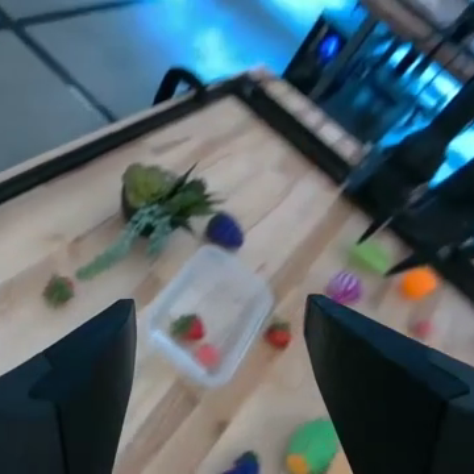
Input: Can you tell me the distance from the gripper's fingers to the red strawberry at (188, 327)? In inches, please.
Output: About 17.3 inches.
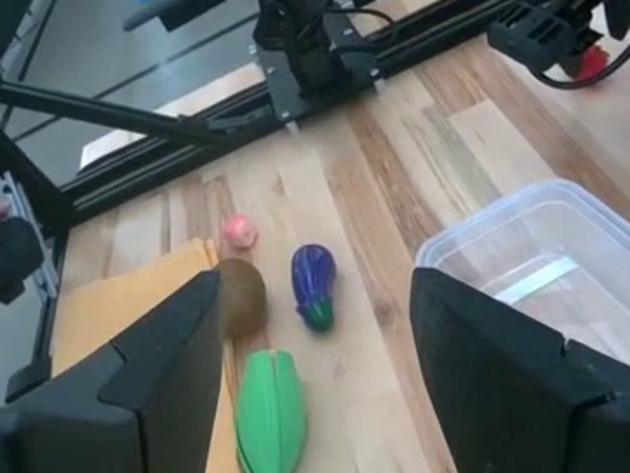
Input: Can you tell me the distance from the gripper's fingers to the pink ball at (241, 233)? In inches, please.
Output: About 16.8 inches.
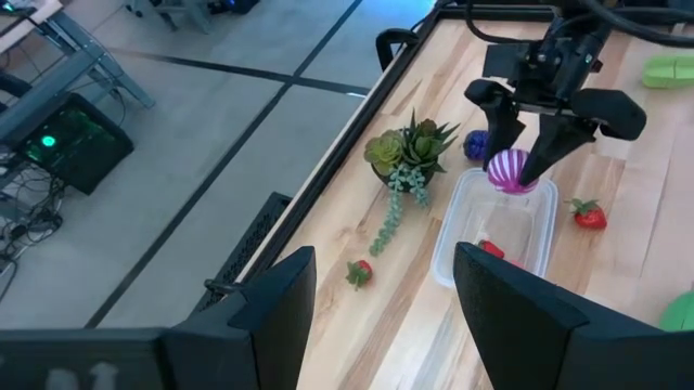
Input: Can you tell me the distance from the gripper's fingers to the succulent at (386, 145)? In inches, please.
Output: About 16.5 inches.
